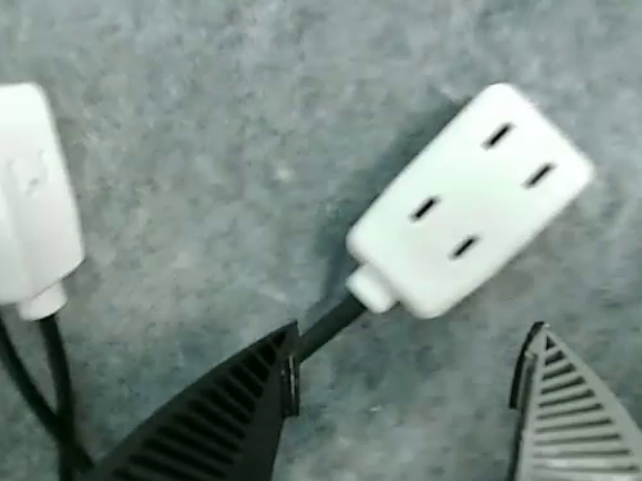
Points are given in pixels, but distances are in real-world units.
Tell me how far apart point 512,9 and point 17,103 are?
0.115 metres

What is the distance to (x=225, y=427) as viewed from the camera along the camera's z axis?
9.9 cm

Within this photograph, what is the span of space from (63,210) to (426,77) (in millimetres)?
94

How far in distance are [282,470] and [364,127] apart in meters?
0.096

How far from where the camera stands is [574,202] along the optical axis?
0.455 feet

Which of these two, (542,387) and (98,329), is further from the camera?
(98,329)

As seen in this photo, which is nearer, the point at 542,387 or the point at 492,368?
the point at 542,387

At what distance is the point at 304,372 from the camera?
0.507ft

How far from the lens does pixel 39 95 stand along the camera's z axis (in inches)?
5.64

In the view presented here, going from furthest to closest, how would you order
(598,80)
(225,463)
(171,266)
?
(171,266)
(598,80)
(225,463)

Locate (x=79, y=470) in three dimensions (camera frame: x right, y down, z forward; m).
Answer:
(-0.070, 0.067, 0.168)

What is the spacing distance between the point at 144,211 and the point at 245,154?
1.22 inches

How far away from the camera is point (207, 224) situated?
151 millimetres

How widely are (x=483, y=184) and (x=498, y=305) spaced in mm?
38

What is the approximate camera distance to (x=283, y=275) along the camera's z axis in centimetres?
15.1

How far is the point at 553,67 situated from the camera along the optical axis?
0.134m

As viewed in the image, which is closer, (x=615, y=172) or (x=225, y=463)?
(x=225, y=463)

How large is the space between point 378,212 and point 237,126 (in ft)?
0.146

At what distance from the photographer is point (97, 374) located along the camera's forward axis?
164 mm

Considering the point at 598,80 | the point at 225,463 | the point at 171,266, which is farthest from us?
the point at 171,266

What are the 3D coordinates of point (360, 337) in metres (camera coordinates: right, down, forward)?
(0.010, 0.025, 0.151)

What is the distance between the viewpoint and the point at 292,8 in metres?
0.140

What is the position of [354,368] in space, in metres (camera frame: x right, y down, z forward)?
(0.009, 0.034, 0.152)
